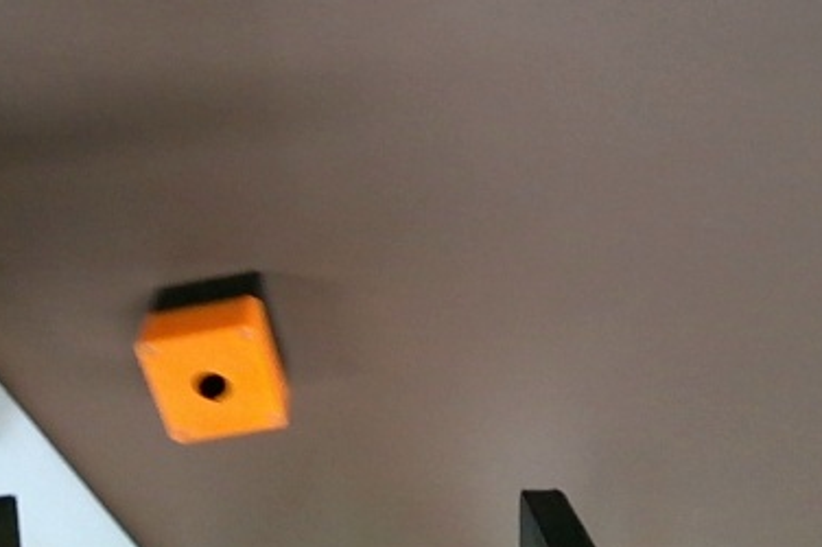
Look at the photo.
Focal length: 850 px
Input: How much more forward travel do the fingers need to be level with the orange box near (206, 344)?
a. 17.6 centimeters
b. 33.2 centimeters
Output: b.
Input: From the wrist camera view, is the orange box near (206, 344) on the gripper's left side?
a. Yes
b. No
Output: a.
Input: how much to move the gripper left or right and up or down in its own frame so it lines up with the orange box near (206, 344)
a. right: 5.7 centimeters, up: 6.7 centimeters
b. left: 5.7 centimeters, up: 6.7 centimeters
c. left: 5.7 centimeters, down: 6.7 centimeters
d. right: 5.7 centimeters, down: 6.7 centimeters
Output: c.
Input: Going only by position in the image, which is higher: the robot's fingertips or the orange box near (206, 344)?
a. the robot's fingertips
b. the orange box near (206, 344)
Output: b.
